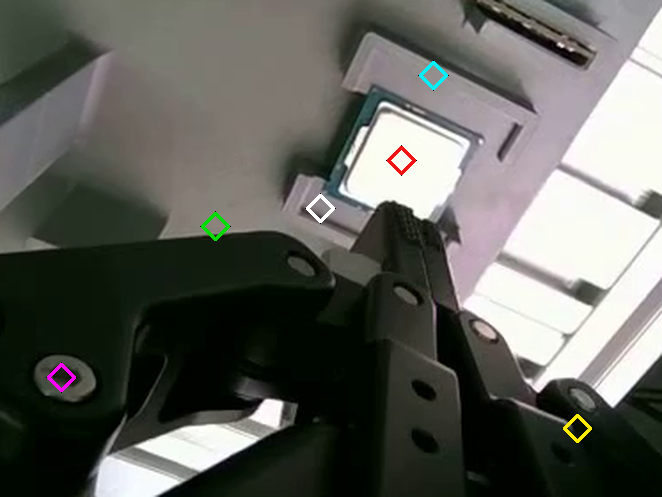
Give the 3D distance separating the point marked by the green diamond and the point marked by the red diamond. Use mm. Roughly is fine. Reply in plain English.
They're about 71mm apart.

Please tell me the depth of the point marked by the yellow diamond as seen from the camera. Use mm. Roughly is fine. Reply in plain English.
Looks like 110mm.

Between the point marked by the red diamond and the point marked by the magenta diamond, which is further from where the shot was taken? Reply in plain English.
The more distant is the point marked by the red diamond.

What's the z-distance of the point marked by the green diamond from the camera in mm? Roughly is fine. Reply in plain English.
245mm or so.

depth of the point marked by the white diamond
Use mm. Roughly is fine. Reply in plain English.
Around 229mm.

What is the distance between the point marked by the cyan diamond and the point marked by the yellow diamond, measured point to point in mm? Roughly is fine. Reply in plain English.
Just about 124mm.

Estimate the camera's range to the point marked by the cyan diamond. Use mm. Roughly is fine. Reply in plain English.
It's 206mm away.

